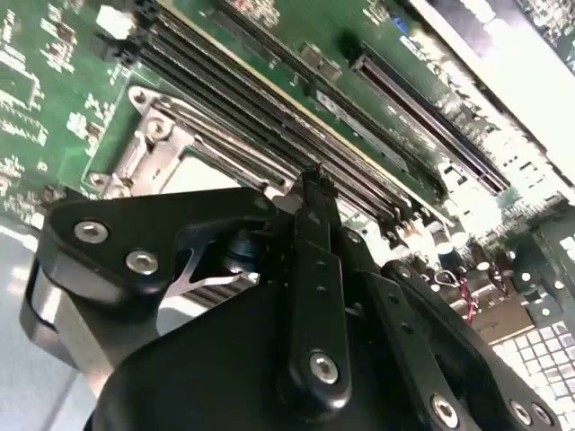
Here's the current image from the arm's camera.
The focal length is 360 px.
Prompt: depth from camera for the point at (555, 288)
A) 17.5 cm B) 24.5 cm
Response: A)

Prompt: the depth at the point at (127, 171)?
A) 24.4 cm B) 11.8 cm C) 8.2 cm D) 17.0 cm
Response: D)

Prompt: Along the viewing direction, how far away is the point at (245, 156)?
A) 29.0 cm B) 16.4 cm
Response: B)

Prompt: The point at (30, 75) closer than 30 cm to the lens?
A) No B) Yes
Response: B)

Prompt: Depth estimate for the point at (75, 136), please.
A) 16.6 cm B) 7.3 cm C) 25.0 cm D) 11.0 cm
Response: A)

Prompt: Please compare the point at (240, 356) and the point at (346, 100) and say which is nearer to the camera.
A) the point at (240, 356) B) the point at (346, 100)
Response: A)

